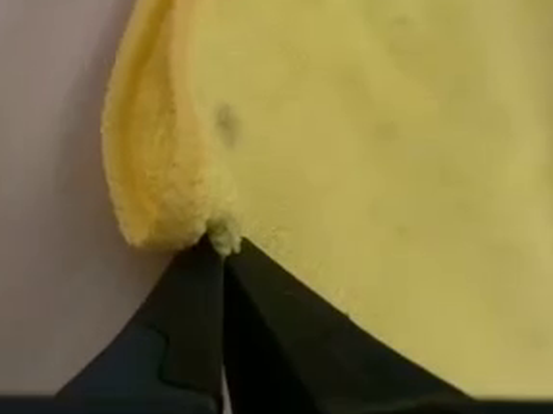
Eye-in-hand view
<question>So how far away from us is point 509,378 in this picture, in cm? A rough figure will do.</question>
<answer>17 centimeters</answer>
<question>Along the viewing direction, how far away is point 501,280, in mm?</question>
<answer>168 millimeters</answer>
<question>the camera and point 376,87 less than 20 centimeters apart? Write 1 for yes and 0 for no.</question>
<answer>1</answer>
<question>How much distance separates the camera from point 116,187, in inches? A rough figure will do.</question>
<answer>5 inches</answer>
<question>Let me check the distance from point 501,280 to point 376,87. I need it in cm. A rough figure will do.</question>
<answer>6 centimeters</answer>
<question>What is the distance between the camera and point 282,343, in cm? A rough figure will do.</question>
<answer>7 centimeters</answer>
